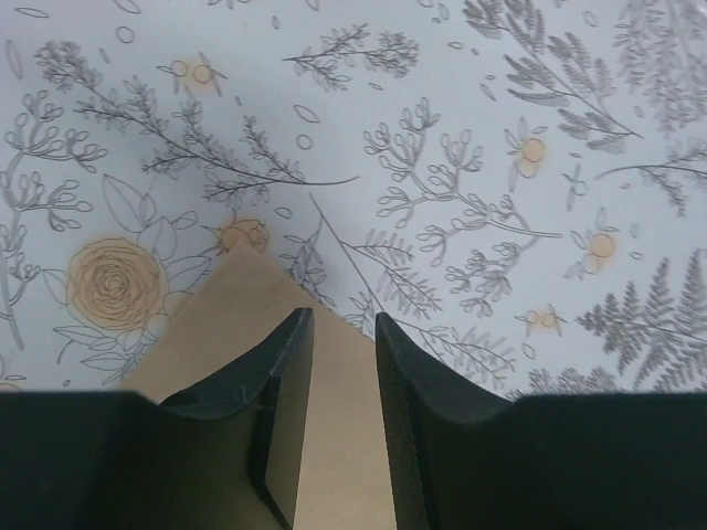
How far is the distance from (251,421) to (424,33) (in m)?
0.18

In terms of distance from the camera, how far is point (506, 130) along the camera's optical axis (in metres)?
0.19

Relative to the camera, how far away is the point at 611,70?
0.632 feet

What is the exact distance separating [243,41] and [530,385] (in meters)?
0.20

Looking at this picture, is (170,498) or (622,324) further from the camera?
(622,324)

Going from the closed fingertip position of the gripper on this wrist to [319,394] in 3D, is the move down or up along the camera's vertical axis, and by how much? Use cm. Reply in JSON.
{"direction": "down", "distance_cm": 3.9}

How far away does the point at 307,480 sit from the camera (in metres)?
0.20

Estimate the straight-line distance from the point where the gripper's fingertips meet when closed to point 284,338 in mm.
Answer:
38

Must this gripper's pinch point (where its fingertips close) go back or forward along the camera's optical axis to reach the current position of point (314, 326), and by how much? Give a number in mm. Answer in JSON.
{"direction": "forward", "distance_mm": 39}

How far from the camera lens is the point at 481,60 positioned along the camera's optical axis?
0.18 meters

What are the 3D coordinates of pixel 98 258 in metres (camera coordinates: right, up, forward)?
(-0.101, 0.004, 0.177)

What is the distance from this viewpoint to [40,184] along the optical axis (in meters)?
0.17

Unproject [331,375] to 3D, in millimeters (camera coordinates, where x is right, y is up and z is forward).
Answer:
(-6, -48, 196)

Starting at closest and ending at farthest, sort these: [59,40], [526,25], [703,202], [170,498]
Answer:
[170,498], [59,40], [526,25], [703,202]

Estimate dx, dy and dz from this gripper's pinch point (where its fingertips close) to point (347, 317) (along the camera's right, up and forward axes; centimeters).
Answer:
(0.3, -0.4, 4.4)

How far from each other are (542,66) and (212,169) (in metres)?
0.15

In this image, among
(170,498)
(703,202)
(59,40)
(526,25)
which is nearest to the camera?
(170,498)

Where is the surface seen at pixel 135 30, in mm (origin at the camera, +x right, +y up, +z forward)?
(-82, 93, 167)

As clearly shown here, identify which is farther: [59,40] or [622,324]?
[622,324]

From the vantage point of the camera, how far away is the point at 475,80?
186mm

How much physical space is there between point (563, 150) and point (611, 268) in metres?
0.06

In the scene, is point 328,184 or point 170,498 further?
point 328,184

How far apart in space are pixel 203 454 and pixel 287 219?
143mm

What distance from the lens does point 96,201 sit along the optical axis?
0.17m

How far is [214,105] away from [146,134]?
30 mm

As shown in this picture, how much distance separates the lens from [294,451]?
0.11 metres

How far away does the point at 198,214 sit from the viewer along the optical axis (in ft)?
0.59
